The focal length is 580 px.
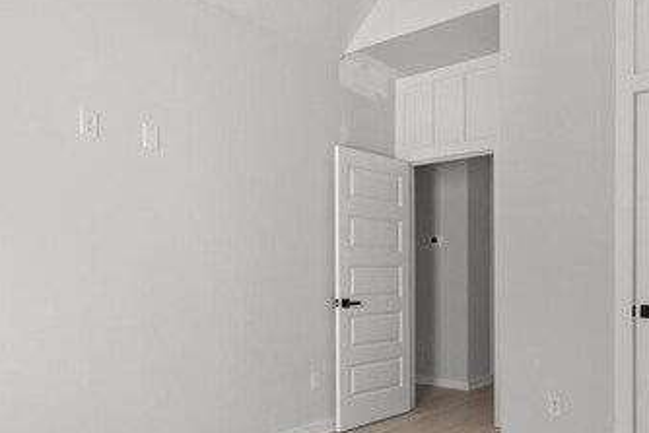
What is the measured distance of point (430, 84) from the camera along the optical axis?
4.73m

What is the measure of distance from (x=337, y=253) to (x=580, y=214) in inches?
69.6

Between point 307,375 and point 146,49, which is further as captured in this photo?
point 307,375

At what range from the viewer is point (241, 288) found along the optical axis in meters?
3.79

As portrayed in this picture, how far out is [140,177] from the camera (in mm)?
3384

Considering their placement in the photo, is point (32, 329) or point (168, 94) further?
point (168, 94)

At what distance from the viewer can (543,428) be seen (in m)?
3.16

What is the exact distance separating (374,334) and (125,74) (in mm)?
2425

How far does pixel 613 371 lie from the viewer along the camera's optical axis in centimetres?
290

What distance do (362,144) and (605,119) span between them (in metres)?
2.00

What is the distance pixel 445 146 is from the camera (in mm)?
4586

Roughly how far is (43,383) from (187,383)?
77 centimetres

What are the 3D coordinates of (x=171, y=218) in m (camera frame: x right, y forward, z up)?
(-0.85, 3.50, -0.03)

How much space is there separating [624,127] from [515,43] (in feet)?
2.89

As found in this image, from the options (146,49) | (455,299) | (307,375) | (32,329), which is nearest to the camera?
(32,329)

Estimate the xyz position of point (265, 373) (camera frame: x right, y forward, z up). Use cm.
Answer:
(-38, 385, -105)

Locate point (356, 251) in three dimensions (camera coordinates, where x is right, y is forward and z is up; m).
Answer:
(0.26, 4.36, -0.27)

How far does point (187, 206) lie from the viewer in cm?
357

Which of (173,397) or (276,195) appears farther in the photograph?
(276,195)

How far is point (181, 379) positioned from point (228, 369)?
314 mm

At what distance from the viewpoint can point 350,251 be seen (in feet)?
14.2

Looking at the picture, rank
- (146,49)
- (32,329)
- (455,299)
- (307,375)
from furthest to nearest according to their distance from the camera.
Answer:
(455,299), (307,375), (146,49), (32,329)

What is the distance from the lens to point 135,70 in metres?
3.41
